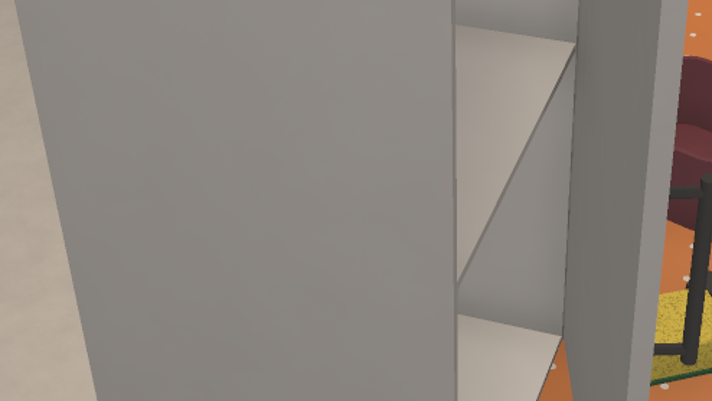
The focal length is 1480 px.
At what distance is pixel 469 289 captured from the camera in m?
1.331

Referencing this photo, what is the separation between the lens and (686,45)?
1718 mm

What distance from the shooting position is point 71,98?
0.938 m

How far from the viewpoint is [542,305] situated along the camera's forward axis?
4.298 ft

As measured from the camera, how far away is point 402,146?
2.830 feet

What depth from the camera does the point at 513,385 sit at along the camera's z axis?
1277 mm

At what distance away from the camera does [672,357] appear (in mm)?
1262

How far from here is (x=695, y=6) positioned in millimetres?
1788
